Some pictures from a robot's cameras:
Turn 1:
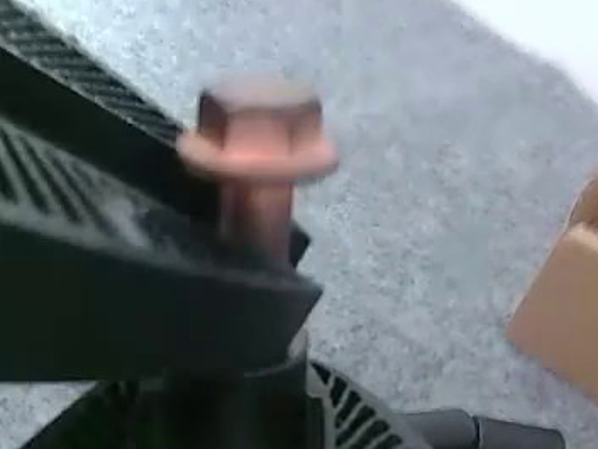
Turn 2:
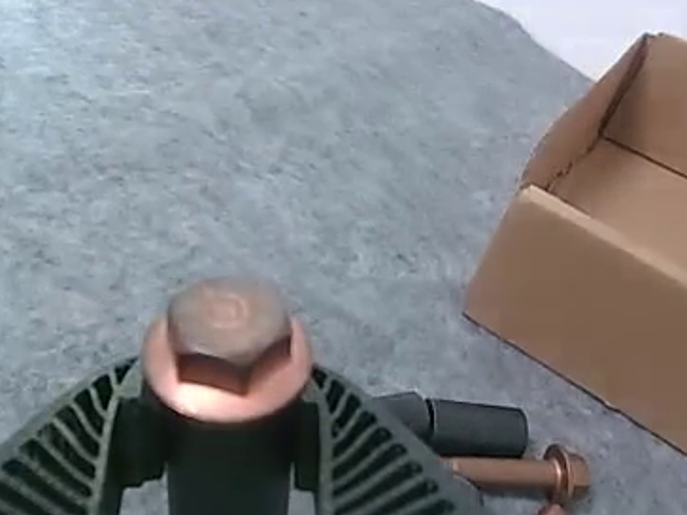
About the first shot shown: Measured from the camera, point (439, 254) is 37.6 cm away.
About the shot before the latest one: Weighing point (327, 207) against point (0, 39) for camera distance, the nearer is point (0, 39).
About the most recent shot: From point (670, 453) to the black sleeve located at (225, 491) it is 25.3 cm.
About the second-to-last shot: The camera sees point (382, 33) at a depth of 53.2 cm.
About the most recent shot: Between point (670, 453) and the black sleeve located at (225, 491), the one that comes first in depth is the black sleeve located at (225, 491).
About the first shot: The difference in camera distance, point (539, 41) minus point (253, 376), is 44.9 cm.
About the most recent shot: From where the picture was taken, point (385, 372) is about 32.4 cm away.
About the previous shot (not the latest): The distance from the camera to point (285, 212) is 11.1 cm.
